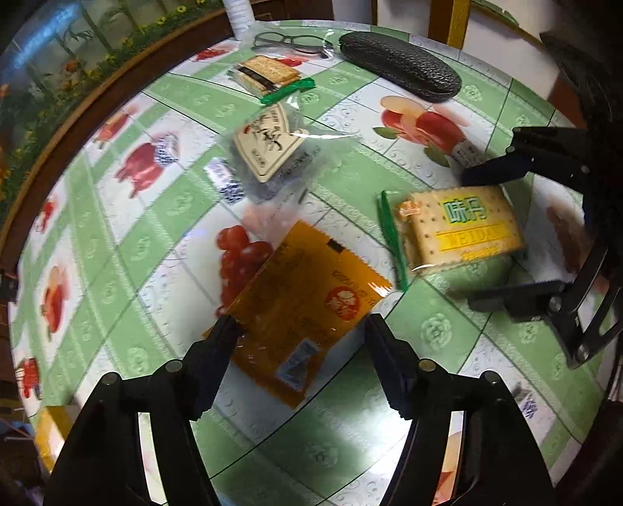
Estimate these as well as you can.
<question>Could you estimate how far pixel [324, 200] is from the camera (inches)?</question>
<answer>6.1</answer>
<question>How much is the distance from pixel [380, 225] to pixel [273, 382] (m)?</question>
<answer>0.111</answer>
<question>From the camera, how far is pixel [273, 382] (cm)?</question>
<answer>11.6</answer>
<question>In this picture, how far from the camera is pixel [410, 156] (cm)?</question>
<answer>15.8</answer>
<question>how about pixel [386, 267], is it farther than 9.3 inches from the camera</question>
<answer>No.</answer>
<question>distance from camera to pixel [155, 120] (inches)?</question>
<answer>9.3</answer>
